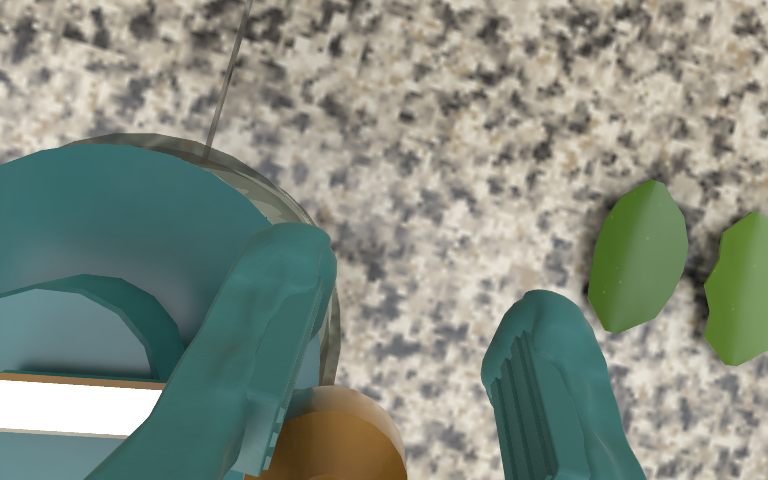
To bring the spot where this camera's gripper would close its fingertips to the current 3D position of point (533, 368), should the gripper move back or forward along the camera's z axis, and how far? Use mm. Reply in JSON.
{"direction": "back", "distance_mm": 18}

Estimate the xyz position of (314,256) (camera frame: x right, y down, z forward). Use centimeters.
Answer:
(-1.1, 0.3, 10.7)

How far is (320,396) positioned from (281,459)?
0.01 meters

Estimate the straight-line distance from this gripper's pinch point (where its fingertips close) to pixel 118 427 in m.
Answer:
0.07

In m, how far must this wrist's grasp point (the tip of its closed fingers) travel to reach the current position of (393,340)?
0.22

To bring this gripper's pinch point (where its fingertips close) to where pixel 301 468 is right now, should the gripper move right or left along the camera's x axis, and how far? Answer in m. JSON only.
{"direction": "left", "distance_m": 0.018}

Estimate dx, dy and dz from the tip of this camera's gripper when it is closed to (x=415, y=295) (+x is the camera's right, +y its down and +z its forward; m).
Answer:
(0.011, 0.016, 0.220)

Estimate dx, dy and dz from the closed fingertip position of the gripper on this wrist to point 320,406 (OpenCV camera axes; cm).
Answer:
(-1.5, 1.3, -1.9)

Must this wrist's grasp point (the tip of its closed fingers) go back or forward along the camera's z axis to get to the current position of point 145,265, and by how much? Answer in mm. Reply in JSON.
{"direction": "forward", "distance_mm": 45}

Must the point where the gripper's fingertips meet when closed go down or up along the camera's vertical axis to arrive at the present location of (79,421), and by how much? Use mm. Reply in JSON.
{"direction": "down", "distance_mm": 24}

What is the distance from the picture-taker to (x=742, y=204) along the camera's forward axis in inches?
14.02

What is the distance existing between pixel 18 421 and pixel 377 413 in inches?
3.01

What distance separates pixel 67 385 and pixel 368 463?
70mm

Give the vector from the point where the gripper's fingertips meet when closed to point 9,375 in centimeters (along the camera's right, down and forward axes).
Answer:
(-8.1, 1.4, 0.9)

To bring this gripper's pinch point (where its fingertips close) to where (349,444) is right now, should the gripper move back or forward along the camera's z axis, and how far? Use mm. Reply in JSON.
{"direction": "back", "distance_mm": 23}

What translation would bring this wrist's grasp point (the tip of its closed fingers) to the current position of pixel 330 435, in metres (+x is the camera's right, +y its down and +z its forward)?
(-0.014, 0.017, -0.023)

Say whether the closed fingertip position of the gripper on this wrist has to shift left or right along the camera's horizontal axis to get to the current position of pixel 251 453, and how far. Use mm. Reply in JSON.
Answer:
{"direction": "left", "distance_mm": 23}

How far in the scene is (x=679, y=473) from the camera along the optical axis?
358 mm

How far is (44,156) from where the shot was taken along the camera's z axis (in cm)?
17.1

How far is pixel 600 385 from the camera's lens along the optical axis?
10.7 centimetres
